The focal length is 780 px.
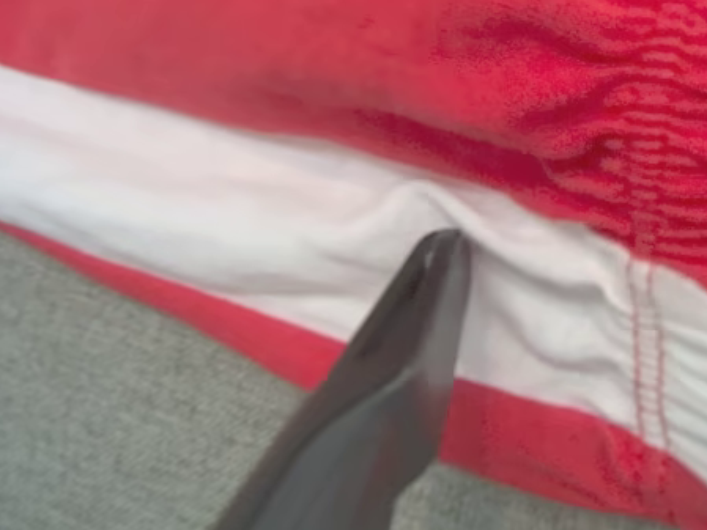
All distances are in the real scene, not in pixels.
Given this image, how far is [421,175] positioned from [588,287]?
3.0cm

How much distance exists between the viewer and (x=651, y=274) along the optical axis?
0.080 metres

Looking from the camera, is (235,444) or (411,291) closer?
(411,291)

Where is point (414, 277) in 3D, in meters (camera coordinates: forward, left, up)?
(0.097, -0.008, -0.002)

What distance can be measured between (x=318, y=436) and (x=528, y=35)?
0.046m

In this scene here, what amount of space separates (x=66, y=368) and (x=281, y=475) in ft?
0.252

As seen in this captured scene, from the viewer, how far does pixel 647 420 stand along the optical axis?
0.085 metres

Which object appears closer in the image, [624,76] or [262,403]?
[624,76]

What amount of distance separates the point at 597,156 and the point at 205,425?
0.247 feet

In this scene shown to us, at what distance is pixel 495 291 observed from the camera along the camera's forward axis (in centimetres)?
10.0

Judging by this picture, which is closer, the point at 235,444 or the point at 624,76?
the point at 624,76

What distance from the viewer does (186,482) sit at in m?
0.128

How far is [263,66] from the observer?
10.7cm

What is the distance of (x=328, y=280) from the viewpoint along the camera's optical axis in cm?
11.9

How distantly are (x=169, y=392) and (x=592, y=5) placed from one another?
8.9 cm

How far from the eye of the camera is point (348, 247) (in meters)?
0.114

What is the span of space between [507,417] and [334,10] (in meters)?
0.056

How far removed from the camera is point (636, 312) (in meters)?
0.082

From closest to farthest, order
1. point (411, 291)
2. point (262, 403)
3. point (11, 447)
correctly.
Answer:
point (411, 291)
point (262, 403)
point (11, 447)

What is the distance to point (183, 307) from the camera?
0.439 feet

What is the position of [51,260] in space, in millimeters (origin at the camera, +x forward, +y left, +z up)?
(149, 49, 1)

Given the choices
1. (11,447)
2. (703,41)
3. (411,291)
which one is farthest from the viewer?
(11,447)

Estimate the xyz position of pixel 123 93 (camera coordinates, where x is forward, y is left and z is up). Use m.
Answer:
(0.139, 0.036, 0.028)
